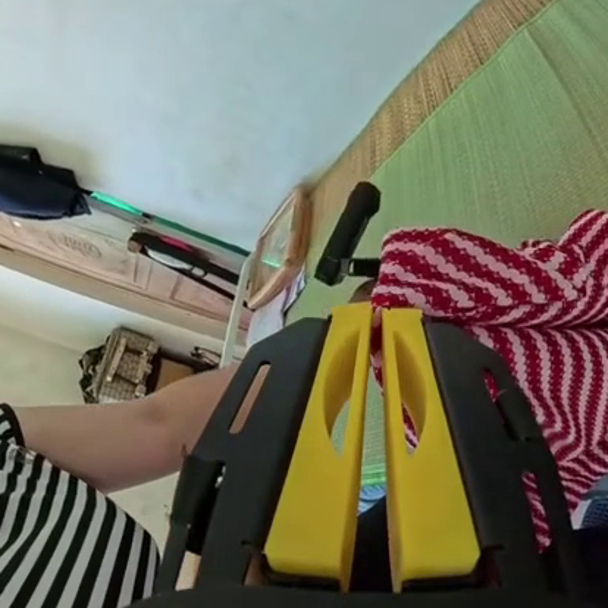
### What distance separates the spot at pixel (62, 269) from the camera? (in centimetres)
180.3 centimetres

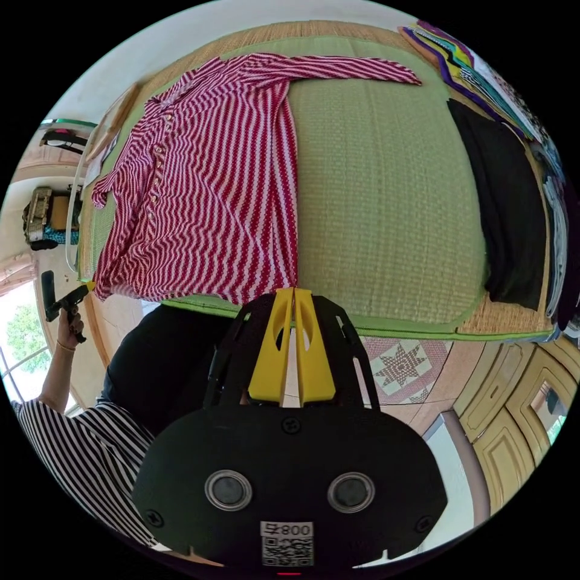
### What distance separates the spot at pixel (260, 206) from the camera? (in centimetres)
14.9 centimetres

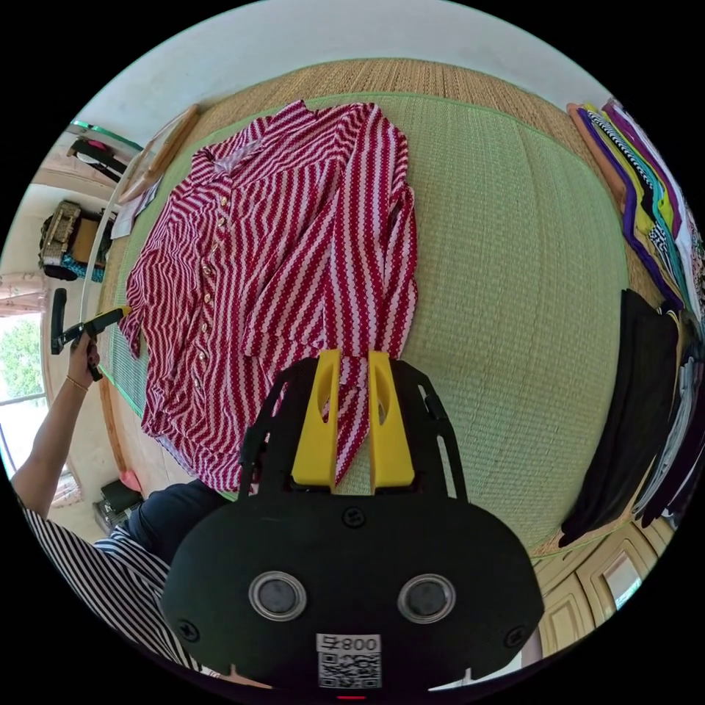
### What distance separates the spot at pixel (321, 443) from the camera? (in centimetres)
6.9 centimetres

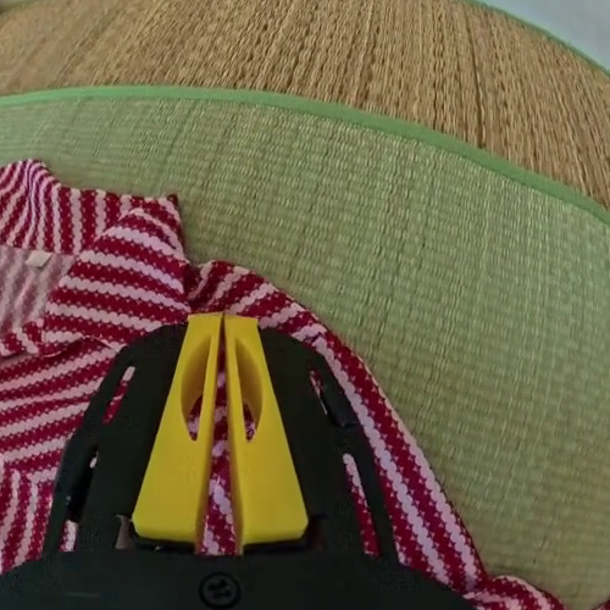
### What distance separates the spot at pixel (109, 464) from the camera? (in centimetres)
5.9 centimetres

